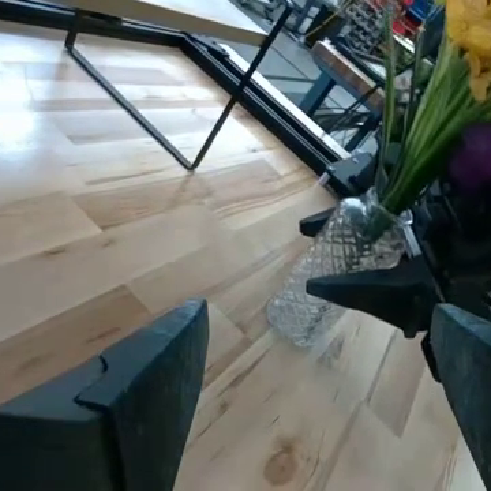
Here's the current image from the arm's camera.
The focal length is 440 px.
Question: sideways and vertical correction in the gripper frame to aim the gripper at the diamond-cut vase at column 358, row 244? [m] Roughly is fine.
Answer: Shift 0.03 m to the right and 0.04 m down.

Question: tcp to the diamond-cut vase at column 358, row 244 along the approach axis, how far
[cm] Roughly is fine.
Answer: Looks like 17 cm.

